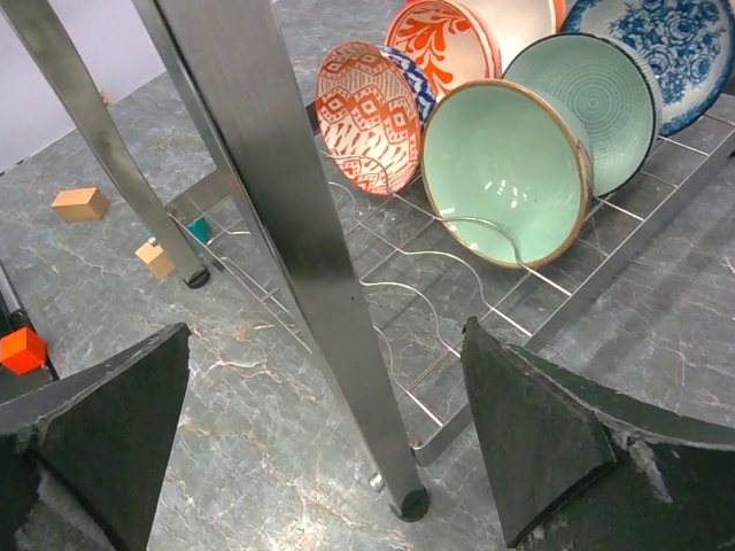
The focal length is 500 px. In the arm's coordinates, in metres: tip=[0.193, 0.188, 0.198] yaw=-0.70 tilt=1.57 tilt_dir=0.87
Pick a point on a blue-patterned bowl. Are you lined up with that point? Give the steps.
Blue-patterned bowl: at (422, 88)
Going straight down, the gripper lands at: (324, 332)
Gap right in the picture ≈ 0.050 m
Gap up in the picture ≈ 0.233 m
Picture right, in the arm's axes = (cos(yaw), sin(yaw)) = (cos(-0.70), sin(-0.70)) = (0.765, -0.644)
Picture up, in the arm's axes = (-sin(yaw), cos(yaw)) = (0.644, 0.765)
Move = gap right × picture right + gap up × picture up = 0.050 × (0.765, -0.644) + 0.233 × (0.644, 0.765) = (0.188, 0.146) m
Target = tip + move = (0.193, 0.188) + (0.188, 0.146) = (0.381, 0.334) m
Distance to move = √(0.188² + 0.146²) = 0.238 m
Lined up (within 0.02 m)? 0.238 ≥ 0.02, so no
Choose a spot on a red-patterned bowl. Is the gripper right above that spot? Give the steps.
Red-patterned bowl: at (370, 126)
Going straight down, the gripper lands at: (324, 332)
Gap right in the picture ≈ 0.006 m
Gap up in the picture ≈ 0.289 m
Picture right, in the arm's axes = (cos(yaw), sin(yaw)) = (cos(-0.70), sin(-0.70)) = (0.765, -0.644)
Picture up, in the arm's axes = (-sin(yaw), cos(yaw)) = (0.644, 0.765)
Move = gap right × picture right + gap up × picture up = 0.006 × (0.765, -0.644) + 0.289 × (0.644, 0.765) = (0.191, 0.217) m
Target = tip + move = (0.193, 0.188) + (0.191, 0.217) = (0.384, 0.405) m
Distance to move = √(0.191² + 0.217²) = 0.289 m
Lined up (within 0.02 m)? 0.289 ≥ 0.02, so no
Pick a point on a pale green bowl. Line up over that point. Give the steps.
Pale green bowl: at (505, 163)
Going straight down, the gripper lands at: (324, 332)
Gap right in the picture ≈ 0.094 m
Gap up in the picture ≈ 0.177 m
Picture right, in the arm's axes = (cos(yaw), sin(yaw)) = (cos(-0.70), sin(-0.70)) = (0.765, -0.644)
Picture up, in the arm's axes = (-sin(yaw), cos(yaw)) = (0.644, 0.765)
Move = gap right × picture right + gap up × picture up = 0.094 × (0.765, -0.644) + 0.177 × (0.644, 0.765) = (0.186, 0.075) m
Target = tip + move = (0.193, 0.188) + (0.186, 0.075) = (0.379, 0.263) m
Distance to move = √(0.186² + 0.075²) = 0.201 m
Lined up before the move (within 0.02 m)? 0.201 ≥ 0.02, so no
